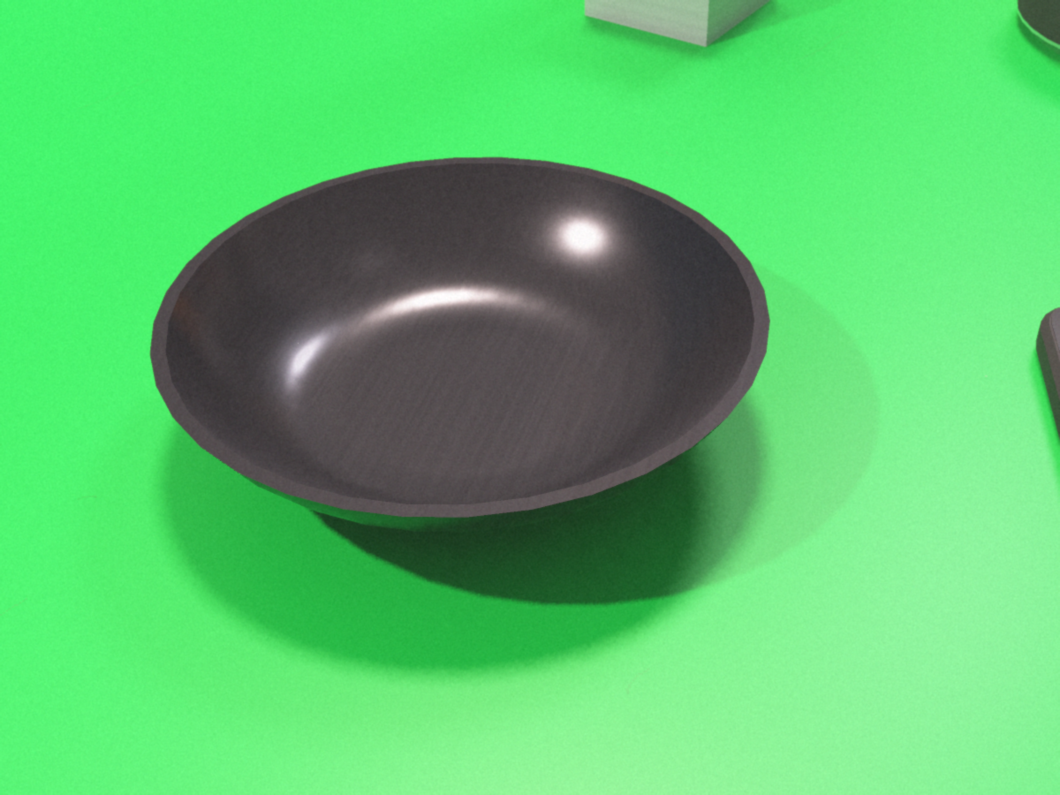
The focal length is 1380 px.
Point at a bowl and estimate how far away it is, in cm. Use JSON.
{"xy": [460, 342], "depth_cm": 30.0}
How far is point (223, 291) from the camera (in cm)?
28.9
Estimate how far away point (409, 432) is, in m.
0.276
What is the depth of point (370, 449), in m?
0.273
